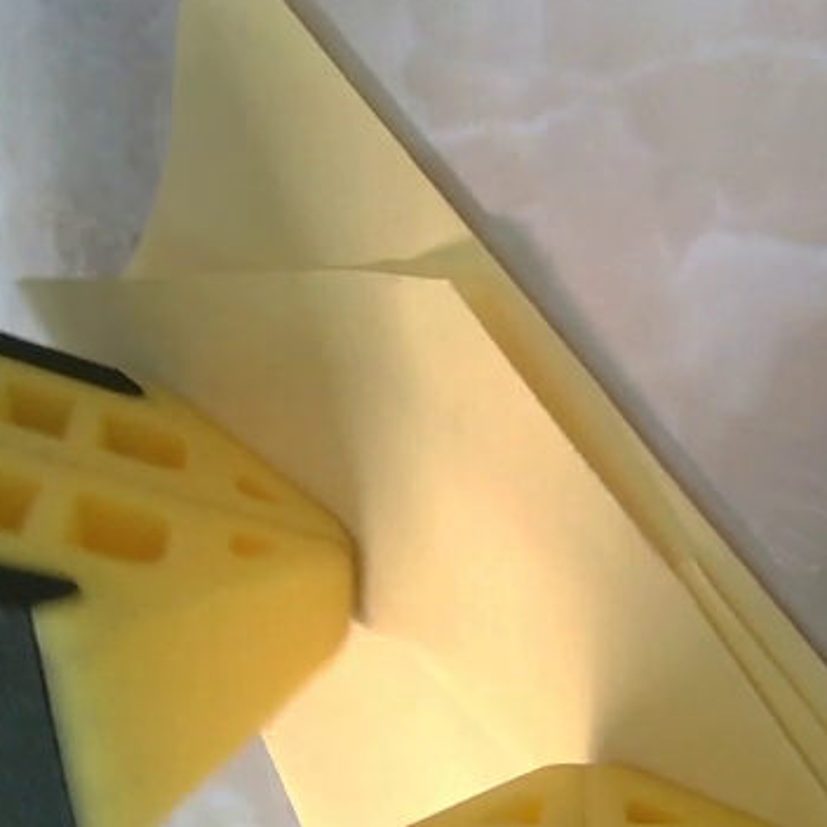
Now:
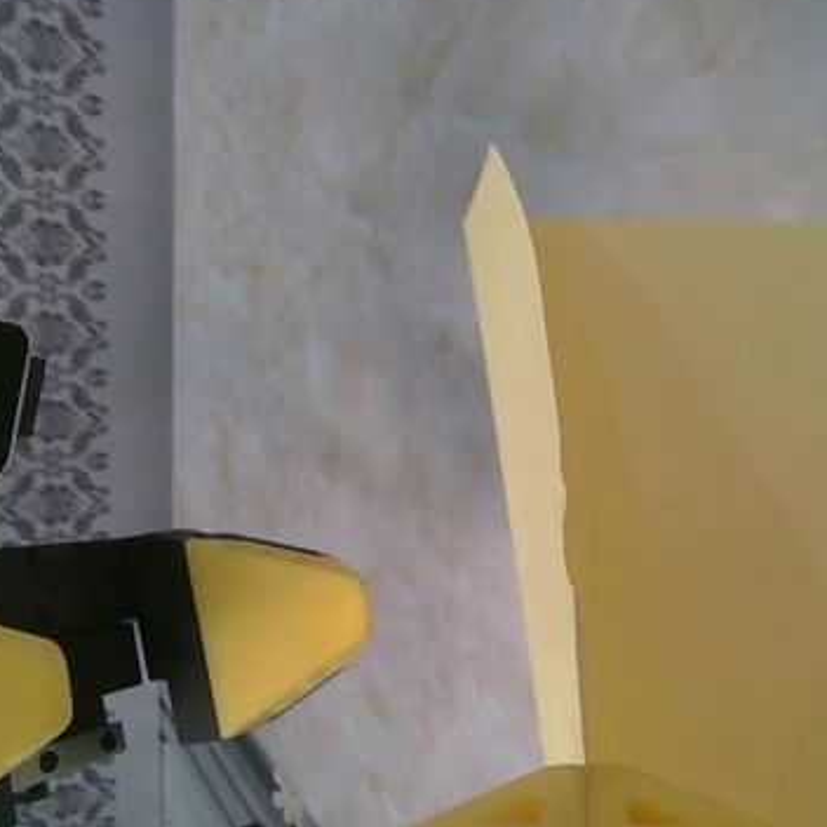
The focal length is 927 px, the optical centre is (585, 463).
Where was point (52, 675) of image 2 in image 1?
out of view
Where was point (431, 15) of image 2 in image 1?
out of view
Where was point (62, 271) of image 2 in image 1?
out of view
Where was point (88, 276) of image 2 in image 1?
out of view
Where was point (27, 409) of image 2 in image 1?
out of view
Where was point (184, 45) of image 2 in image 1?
out of view
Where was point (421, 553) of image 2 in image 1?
out of view
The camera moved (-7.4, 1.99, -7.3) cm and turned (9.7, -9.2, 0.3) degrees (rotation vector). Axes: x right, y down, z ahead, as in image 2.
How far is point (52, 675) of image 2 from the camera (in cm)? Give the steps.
In image 1: out of view, so can't triangulate
Depth by eye ≈ 15.9 cm
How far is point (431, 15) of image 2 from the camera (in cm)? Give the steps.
In image 1: out of view, so can't triangulate
Depth by eye ≈ 32.1 cm
